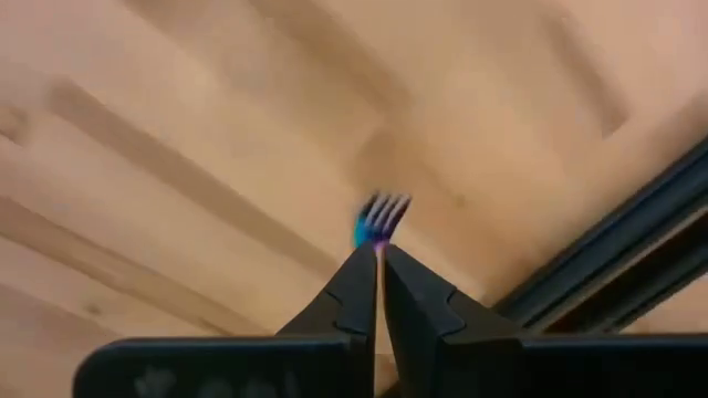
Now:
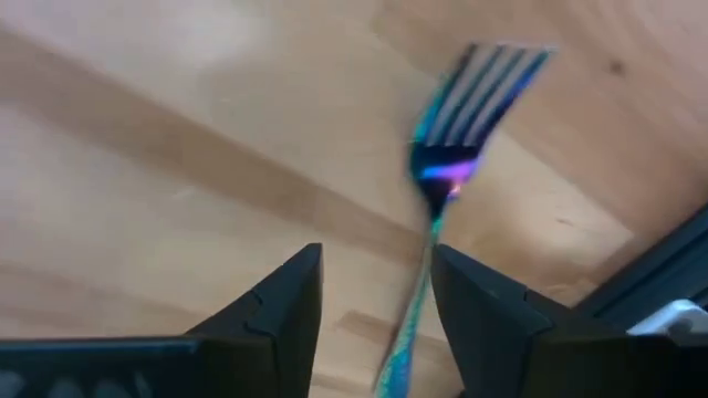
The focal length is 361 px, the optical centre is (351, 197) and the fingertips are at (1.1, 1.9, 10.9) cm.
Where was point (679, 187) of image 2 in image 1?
[506, 262]
